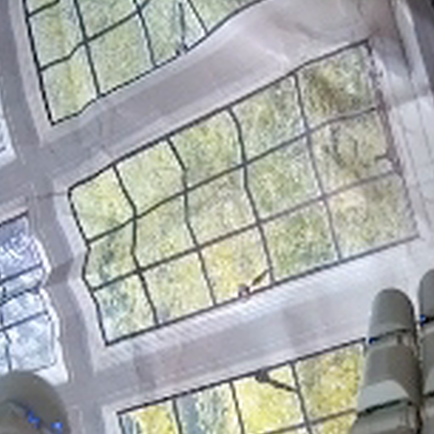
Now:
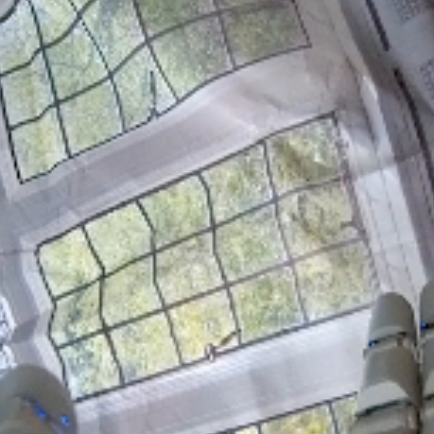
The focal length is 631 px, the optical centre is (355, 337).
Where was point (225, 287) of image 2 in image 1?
[257, 225]
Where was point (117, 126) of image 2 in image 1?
[146, 62]
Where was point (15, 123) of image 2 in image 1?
[45, 63]
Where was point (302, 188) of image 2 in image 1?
[335, 120]
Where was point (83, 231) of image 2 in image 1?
[115, 171]
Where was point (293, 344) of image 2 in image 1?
[327, 281]
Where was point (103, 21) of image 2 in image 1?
out of view
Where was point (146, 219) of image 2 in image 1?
[177, 158]
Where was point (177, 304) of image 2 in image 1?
[209, 243]
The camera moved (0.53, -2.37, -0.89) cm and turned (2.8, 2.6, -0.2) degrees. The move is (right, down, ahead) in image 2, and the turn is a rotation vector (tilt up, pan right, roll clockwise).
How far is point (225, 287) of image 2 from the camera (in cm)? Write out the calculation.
Same point in image 1: (257, 225)
Lens distortion: small, but non-square pixels can throw off triangulation
Depth by eye ≈ 58.9 cm
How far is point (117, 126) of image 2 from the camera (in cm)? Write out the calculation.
Same point in image 1: (146, 62)
Lens distortion: small, but non-square pixels can throw off triangulation
Depth by eye ≈ 62.4 cm
